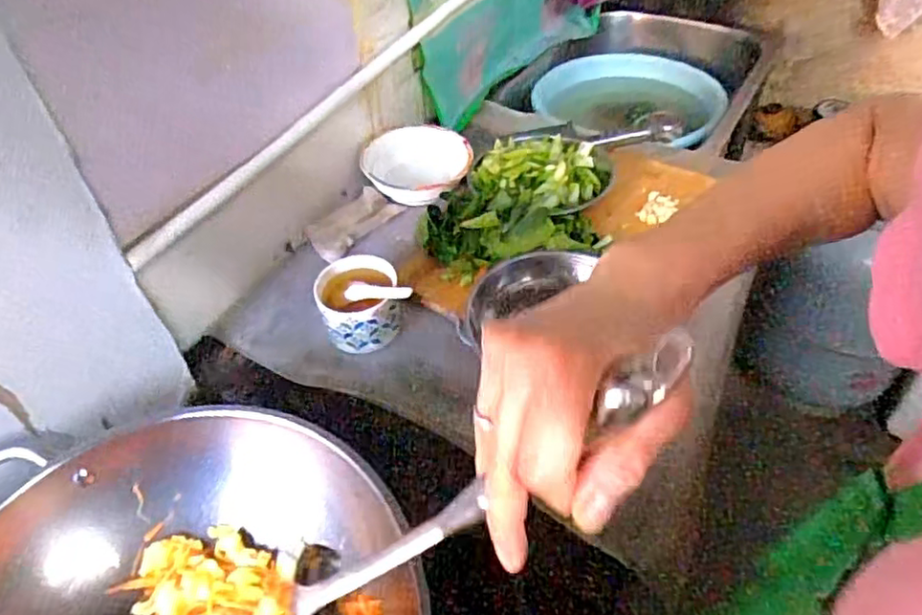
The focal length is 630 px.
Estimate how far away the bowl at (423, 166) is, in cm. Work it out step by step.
Edge pixels: (358, 165), (471, 165)
Physical size ~ 15.7 cm
Apparent size = 471 - 358 = 113 px
Distance = focal length * physical size / apparent size = 630 * 15.7 / 113 = 87.5 cm
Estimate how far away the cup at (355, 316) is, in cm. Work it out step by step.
Edge pixels: (356, 255), (356, 355)
Physical size ~ 10.9 cm
Apparent size = 355 - 255 = 100 px
Distance = focal length * physical size / apparent size = 630 * 10.9 / 100 = 68.7 cm
